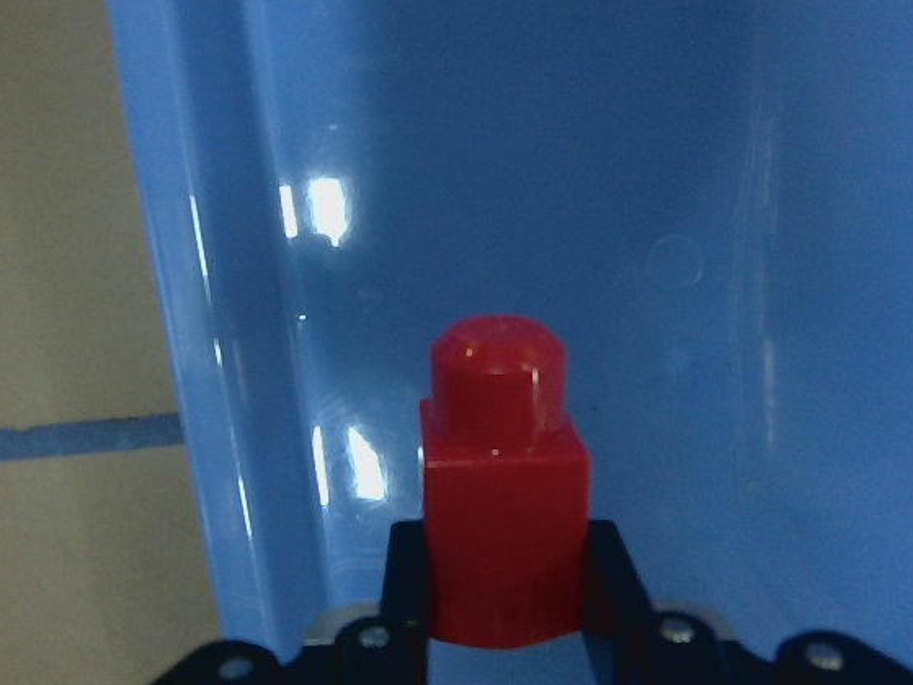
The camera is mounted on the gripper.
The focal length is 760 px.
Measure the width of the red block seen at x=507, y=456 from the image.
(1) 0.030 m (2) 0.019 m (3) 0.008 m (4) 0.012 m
1
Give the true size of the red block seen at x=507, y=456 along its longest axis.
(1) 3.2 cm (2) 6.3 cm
2
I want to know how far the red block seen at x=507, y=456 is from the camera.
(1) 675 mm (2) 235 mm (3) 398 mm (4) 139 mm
4
